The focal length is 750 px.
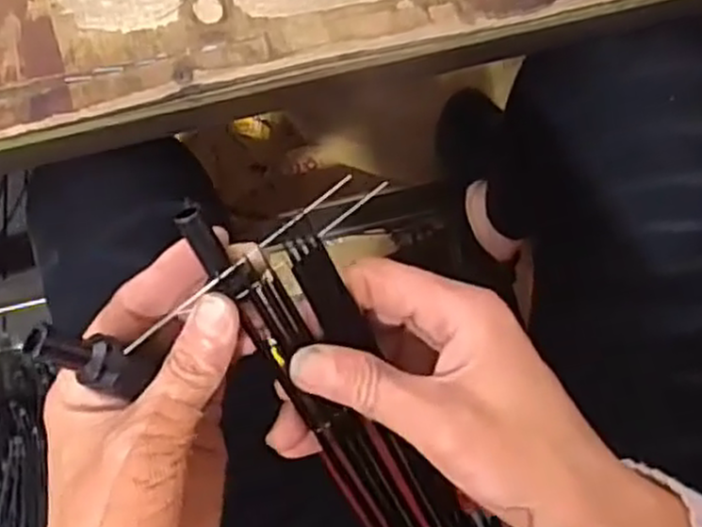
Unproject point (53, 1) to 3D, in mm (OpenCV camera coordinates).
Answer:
(-145, -128, 340)

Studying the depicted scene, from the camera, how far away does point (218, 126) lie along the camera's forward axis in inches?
41.12

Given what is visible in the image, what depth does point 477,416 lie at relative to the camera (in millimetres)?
266

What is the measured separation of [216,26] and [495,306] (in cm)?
18.6

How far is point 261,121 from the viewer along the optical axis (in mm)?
1051

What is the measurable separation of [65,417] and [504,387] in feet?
0.518

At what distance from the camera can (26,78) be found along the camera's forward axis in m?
0.336

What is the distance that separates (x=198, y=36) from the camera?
34.2 centimetres

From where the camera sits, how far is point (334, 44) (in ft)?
1.134

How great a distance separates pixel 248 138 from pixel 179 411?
83.8 cm

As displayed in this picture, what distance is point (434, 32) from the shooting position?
350 millimetres

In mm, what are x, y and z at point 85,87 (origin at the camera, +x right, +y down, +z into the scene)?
(-126, -84, 336)

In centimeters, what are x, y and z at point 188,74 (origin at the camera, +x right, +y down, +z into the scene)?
(-7.8, -9.1, 34.0)

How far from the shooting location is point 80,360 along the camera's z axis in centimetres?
25.5

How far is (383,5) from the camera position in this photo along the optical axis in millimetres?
350

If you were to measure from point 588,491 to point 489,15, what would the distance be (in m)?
0.212

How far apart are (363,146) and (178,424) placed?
2.386 feet
